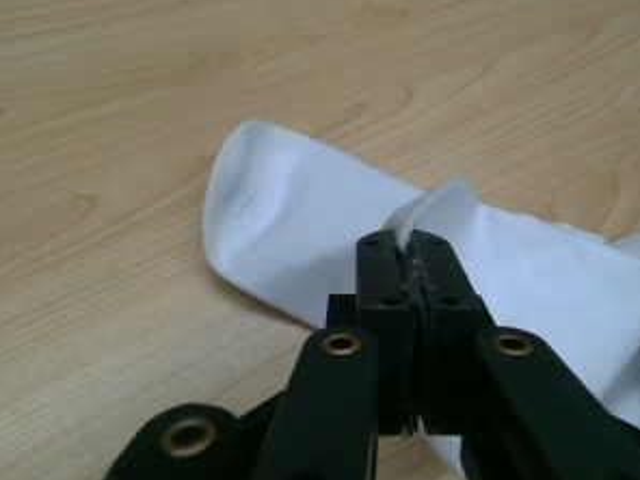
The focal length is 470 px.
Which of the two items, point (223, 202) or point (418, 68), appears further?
point (418, 68)

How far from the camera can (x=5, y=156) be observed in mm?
201

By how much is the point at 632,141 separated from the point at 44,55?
0.313 m

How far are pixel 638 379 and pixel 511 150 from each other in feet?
0.404

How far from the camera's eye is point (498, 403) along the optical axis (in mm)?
62

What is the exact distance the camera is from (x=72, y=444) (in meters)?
0.147

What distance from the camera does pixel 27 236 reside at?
0.183 m

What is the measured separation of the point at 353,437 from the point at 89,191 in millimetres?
178

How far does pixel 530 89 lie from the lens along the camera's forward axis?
26.9 centimetres

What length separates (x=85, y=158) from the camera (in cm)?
20.6

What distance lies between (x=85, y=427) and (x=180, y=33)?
201 millimetres

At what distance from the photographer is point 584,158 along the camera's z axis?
9.52 inches

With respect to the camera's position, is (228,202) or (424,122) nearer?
(228,202)

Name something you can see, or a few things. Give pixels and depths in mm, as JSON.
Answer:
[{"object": "sock", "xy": [327, 232], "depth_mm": 191}]

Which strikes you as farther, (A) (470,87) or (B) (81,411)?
(A) (470,87)

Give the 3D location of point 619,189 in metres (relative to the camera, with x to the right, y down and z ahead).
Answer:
(0.155, -0.026, 0.232)

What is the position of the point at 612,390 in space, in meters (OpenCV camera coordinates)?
(0.112, 0.058, 0.170)

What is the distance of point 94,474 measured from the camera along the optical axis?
0.469ft
